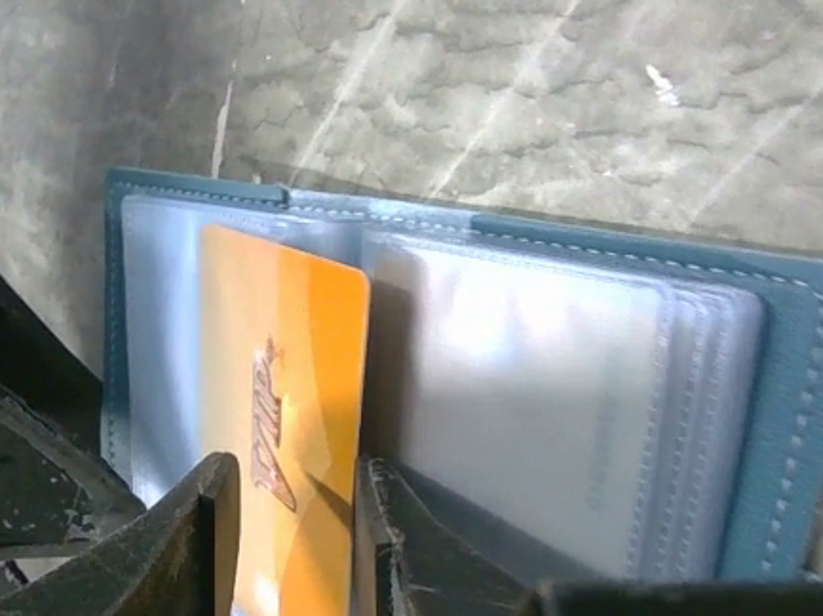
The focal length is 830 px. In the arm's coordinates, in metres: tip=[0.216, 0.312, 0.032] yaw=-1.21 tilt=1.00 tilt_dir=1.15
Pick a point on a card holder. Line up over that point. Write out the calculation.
Card holder: at (759, 381)
Where the gripper would land: (332, 465)
Offset right in the picture ≈ 0.068 m
Offset up in the picture ≈ 0.027 m
Picture right, in the arm's axes = (cos(yaw), sin(yaw)) = (cos(-1.21), sin(-1.21)) = (0.353, -0.936)
Picture up, in the arm's axes = (-sin(yaw), cos(yaw)) = (0.936, 0.353)
Move = offset right * picture right + offset up * picture up = 0.068 * (0.353, -0.936) + 0.027 * (0.936, 0.353) = (0.049, -0.054) m
Target = tip + move = (0.216, 0.312) + (0.049, -0.054) = (0.265, 0.258) m
Length of the move = sqrt(0.049^2 + (-0.054)^2) = 0.073 m
Lined up to begin with (within 0.02 m)? 0.073 >= 0.02, so no
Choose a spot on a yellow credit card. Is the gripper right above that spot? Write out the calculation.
Yellow credit card: at (282, 299)
Where the gripper would land: (332, 465)
Offset right in the picture ≈ -0.016 m
Offset up in the picture ≈ 0.029 m
Picture right, in the arm's axes = (cos(yaw), sin(yaw)) = (cos(-1.21), sin(-1.21)) = (0.353, -0.936)
Picture up, in the arm's axes = (-sin(yaw), cos(yaw)) = (0.936, 0.353)
Move = offset right * picture right + offset up * picture up = -0.016 * (0.353, -0.936) + 0.029 * (0.936, 0.353) = (0.021, 0.025) m
Target = tip + move = (0.216, 0.312) + (0.021, 0.025) = (0.237, 0.337) m
Length of the move = sqrt(0.021^2 + 0.025^2) = 0.033 m
Lined up (within 0.02 m)? 0.033 >= 0.02, so no
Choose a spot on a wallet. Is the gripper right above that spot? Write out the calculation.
Wallet: at (607, 365)
Where the gripper would land: (332, 465)
Offset right in the picture ≈ 0.047 m
Offset up in the picture ≈ 0.026 m
Picture right, in the arm's axes = (cos(yaw), sin(yaw)) = (cos(-1.21), sin(-1.21)) = (0.353, -0.936)
Picture up, in the arm's axes = (-sin(yaw), cos(yaw)) = (0.936, 0.353)
Move = offset right * picture right + offset up * picture up = 0.047 * (0.353, -0.936) + 0.026 * (0.936, 0.353) = (0.041, -0.035) m
Target = tip + move = (0.216, 0.312) + (0.041, -0.035) = (0.257, 0.277) m
Length of the move = sqrt(0.041^2 + (-0.035)^2) = 0.054 m
Lined up (within 0.02 m)? 0.054 >= 0.02, so no
